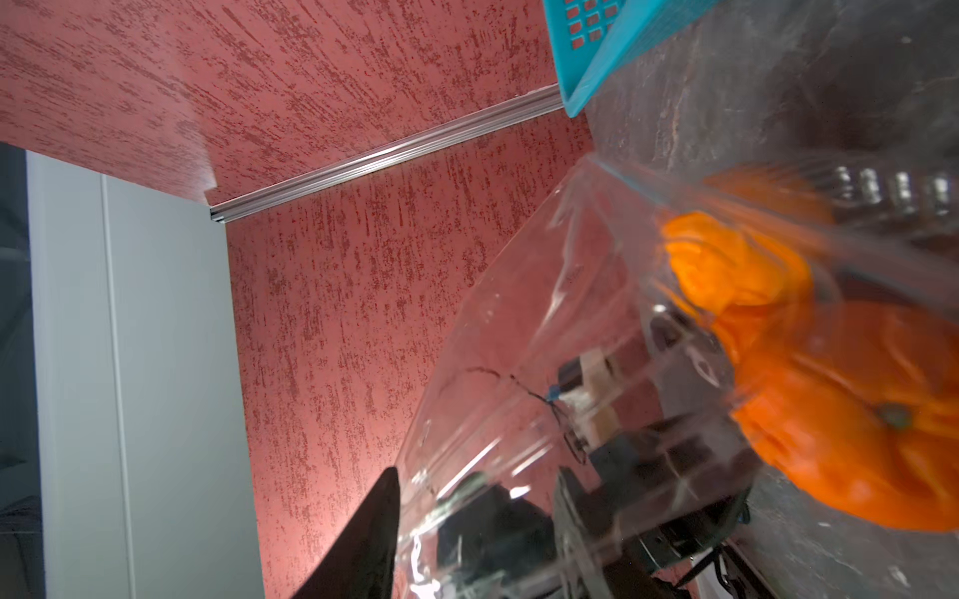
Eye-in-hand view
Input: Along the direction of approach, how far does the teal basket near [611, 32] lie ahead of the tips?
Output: 12.6 cm.
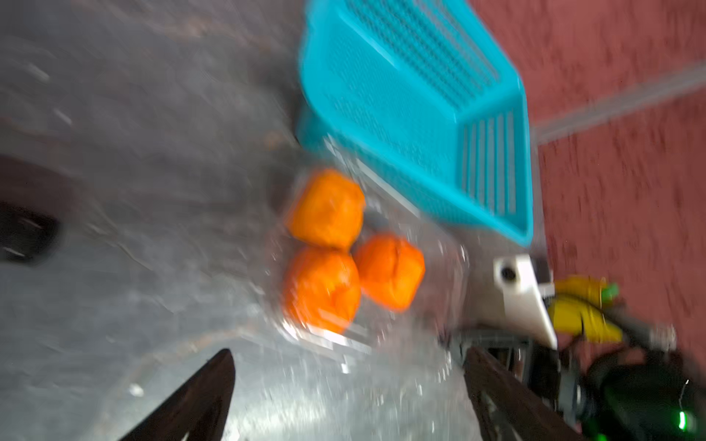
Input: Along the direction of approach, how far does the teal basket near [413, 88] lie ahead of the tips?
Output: 37.9 cm.
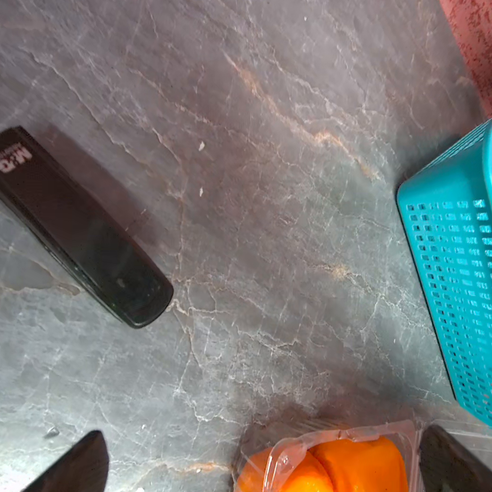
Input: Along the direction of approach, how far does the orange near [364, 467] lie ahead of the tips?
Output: 7.8 cm.
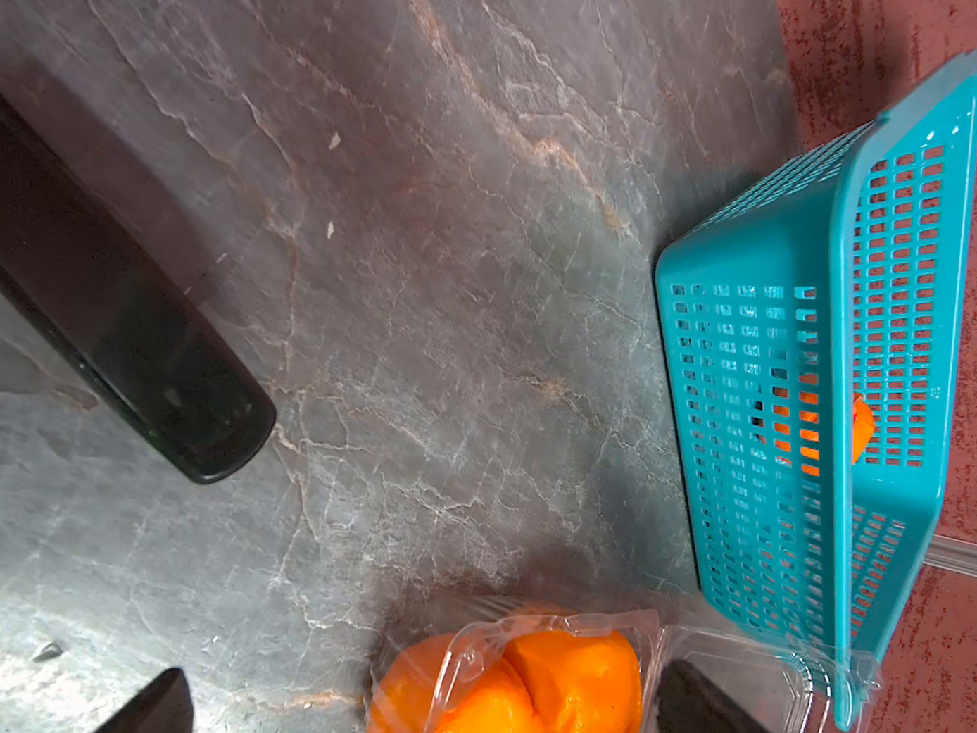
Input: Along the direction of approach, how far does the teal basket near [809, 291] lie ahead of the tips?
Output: 15.8 cm.
